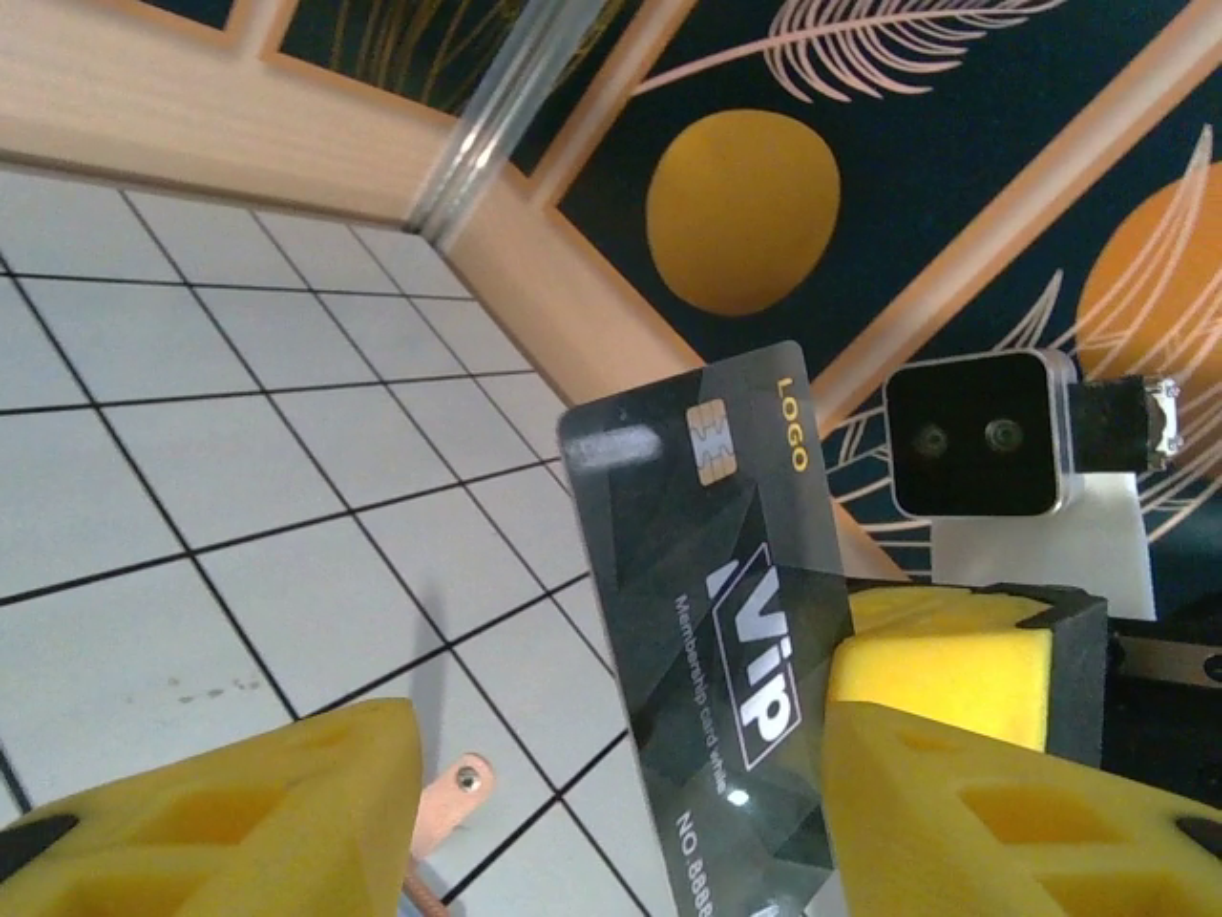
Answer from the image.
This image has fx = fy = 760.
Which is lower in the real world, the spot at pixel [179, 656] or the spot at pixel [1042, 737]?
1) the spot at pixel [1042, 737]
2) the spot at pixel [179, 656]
2) the spot at pixel [179, 656]
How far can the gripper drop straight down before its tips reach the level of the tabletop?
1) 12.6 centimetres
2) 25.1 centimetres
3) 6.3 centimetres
2) 25.1 centimetres
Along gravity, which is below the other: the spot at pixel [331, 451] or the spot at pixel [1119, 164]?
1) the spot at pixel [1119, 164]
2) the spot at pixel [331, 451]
2) the spot at pixel [331, 451]
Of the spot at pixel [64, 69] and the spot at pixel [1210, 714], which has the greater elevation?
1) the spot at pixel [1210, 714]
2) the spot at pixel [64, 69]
1) the spot at pixel [1210, 714]
